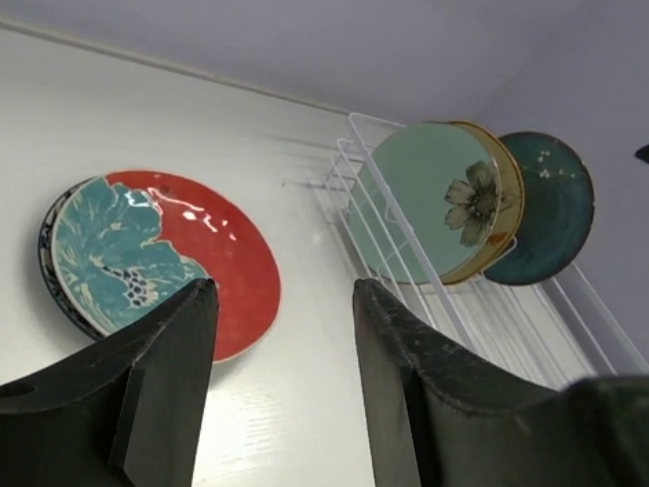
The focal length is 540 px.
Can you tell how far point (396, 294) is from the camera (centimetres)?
66.4cm
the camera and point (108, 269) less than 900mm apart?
Yes
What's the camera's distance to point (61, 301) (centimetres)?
39.2cm
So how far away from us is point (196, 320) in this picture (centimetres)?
12.2cm
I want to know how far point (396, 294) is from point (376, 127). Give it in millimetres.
381mm
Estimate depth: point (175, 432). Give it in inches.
4.1in
